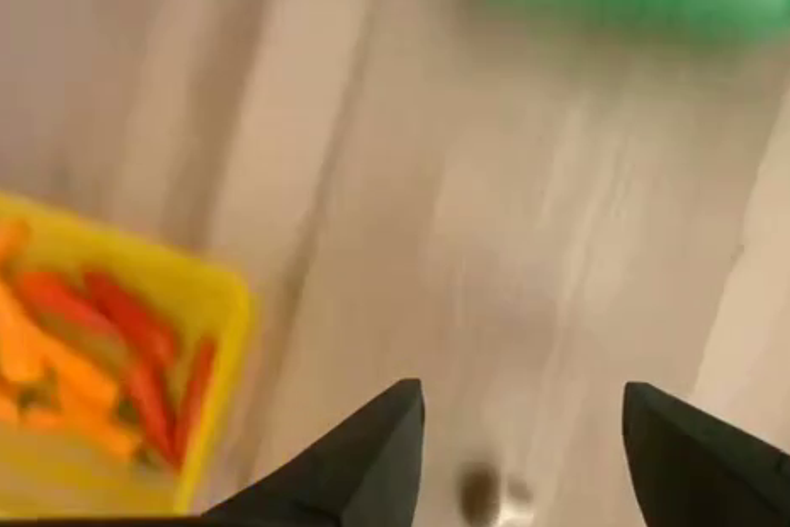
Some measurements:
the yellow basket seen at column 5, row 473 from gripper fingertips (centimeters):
26.6
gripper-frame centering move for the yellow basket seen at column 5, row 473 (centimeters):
22.2 to the left, 10.0 down
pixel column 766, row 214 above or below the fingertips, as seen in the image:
above
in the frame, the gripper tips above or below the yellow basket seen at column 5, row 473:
above
